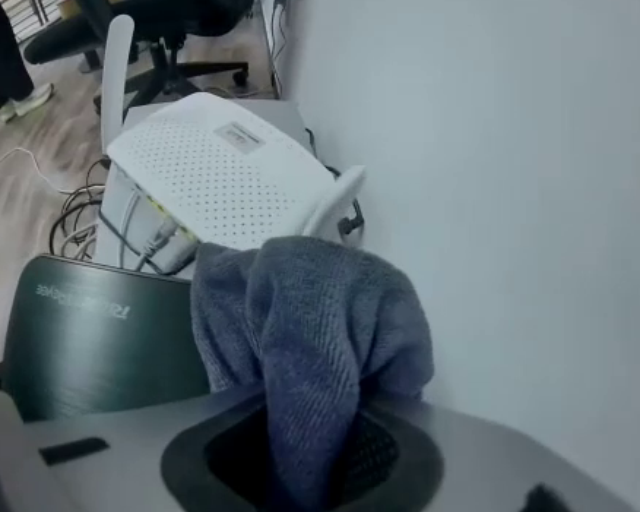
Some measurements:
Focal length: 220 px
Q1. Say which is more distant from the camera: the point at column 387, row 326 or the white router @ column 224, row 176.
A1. The white router @ column 224, row 176

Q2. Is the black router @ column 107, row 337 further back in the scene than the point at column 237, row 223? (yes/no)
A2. No

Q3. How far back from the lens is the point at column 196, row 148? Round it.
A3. 0.15 meters

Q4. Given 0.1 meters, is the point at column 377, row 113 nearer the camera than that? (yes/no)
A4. No

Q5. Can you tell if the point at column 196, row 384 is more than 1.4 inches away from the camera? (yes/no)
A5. Yes

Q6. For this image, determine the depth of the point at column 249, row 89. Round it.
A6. 0.81 meters

